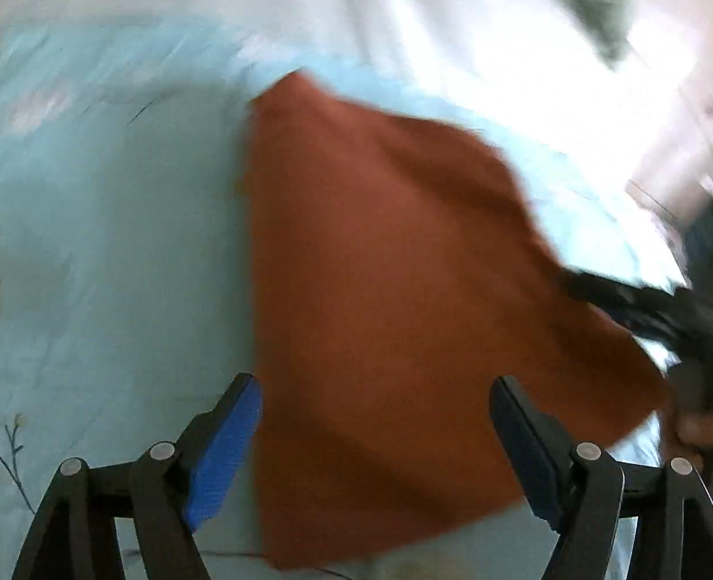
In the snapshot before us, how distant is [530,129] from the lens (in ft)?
1.56

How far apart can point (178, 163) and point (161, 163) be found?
12 millimetres

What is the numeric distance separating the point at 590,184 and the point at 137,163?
64.2 cm

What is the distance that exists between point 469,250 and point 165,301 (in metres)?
0.18

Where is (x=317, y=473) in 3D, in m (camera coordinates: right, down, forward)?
(-0.016, 0.074, 0.131)

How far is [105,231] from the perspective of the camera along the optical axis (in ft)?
0.55

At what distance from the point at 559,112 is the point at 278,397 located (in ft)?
1.93

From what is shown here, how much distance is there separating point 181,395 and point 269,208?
10.7 centimetres

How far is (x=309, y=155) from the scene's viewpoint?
0.21m

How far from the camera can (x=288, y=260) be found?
172mm

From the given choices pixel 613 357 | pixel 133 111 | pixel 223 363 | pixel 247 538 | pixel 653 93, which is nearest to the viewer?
pixel 247 538

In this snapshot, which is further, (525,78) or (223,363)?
(525,78)

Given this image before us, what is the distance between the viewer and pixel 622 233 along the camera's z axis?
0.46m

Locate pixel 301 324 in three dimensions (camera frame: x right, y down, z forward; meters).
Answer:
(-0.024, 0.015, 0.158)

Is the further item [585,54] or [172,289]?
[585,54]

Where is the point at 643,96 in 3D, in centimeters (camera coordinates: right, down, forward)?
(57.5, -39.3, 46.8)

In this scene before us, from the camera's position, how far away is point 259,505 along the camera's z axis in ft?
0.41

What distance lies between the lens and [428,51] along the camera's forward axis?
0.36 m

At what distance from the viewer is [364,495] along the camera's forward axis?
13.1cm

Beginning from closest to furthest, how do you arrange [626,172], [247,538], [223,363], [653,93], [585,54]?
[247,538]
[223,363]
[585,54]
[653,93]
[626,172]

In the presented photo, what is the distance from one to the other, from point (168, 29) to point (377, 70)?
9.68 inches

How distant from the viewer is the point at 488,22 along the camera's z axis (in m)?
0.33

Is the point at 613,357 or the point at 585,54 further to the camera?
the point at 585,54
